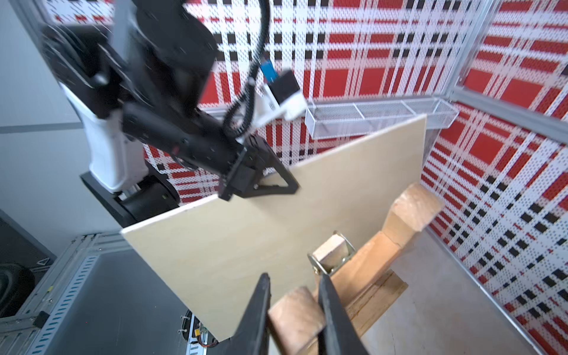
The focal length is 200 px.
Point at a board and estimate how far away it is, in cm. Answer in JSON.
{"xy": [210, 244], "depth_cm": 27.9}
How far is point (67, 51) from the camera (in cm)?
16.6
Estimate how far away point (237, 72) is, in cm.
50.8
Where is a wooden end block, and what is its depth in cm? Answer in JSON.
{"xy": [296, 318], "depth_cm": 6.5}
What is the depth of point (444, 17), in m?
0.53
